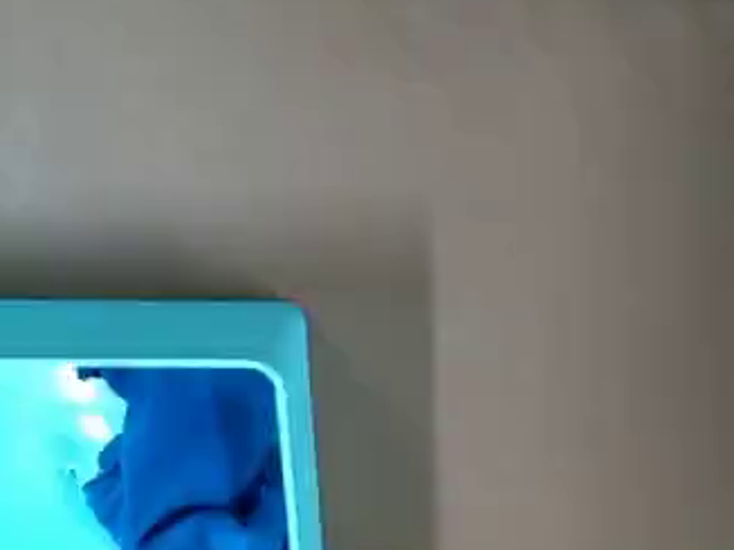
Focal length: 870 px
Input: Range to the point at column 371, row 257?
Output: 472 mm
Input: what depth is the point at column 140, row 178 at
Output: 475 mm
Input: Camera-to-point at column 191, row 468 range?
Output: 463 mm
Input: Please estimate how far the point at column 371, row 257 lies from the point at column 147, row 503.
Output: 174 mm
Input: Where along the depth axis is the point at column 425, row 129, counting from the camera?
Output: 447 mm
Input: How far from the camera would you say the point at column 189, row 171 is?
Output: 471 mm
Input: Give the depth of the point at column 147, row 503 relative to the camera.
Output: 455 mm
